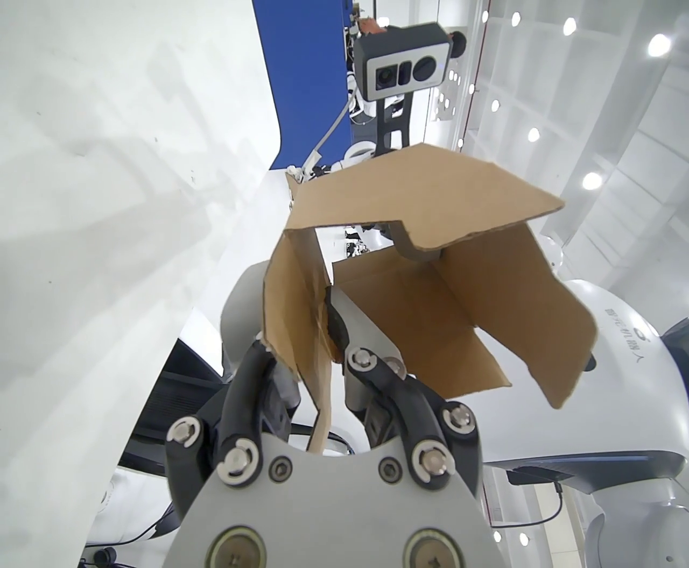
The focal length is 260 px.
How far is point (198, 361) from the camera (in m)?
0.753
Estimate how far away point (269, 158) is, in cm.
49.8
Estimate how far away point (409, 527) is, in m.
0.049
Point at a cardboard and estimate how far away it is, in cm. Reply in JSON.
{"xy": [491, 278], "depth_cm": 11.7}
